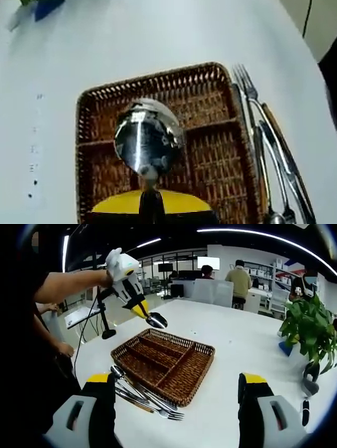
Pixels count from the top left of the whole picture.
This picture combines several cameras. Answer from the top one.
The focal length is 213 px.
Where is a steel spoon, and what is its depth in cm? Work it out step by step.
Pixel: (146, 138)
Opposite edges: (123, 113), (172, 162)
Size in the image = √((172 - 123)² + (162 - 113)²) = 69 px
True size ≈ 4.6 cm
Depth = focal length × true size / size in the image = 213 × 4.6 / 69 = 14.2 cm
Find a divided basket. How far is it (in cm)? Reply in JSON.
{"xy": [203, 89], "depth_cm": 34.8}
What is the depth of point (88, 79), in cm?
43.6
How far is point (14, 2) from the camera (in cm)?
79.1
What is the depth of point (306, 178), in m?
0.242
